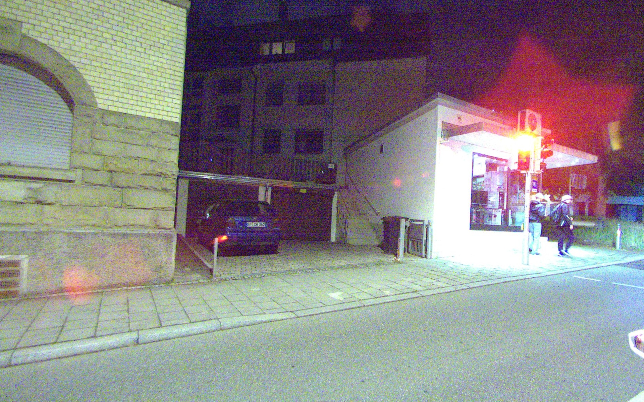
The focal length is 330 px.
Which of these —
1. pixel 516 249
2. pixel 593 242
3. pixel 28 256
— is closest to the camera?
pixel 28 256

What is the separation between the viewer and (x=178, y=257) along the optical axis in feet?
24.9

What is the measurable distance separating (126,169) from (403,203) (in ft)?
25.3

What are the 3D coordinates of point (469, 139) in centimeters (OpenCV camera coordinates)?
(411, -176, 938)

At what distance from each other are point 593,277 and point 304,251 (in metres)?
6.69

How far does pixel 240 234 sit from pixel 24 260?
398cm

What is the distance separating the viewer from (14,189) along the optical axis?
15.1 feet

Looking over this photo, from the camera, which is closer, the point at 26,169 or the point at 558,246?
the point at 26,169

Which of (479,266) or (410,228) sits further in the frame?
(410,228)

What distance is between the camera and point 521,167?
27.7 ft

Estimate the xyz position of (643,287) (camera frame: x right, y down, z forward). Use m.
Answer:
(6.10, 1.55, 6.32)

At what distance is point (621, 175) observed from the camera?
116 ft

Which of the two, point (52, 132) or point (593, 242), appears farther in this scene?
point (593, 242)

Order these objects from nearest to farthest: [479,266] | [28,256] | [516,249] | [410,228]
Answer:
[28,256] < [479,266] < [410,228] < [516,249]

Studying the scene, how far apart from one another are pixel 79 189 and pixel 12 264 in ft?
4.13

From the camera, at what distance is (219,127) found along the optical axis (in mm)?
19467

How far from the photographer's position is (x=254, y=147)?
63.2 feet

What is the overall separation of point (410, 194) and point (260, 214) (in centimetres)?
462

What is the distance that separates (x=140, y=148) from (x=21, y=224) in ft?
6.06

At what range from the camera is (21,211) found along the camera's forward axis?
4640mm

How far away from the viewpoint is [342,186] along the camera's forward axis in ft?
53.2

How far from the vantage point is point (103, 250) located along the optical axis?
200 inches

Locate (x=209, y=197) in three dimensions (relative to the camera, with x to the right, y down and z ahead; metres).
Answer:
(-4.24, -0.23, 12.16)
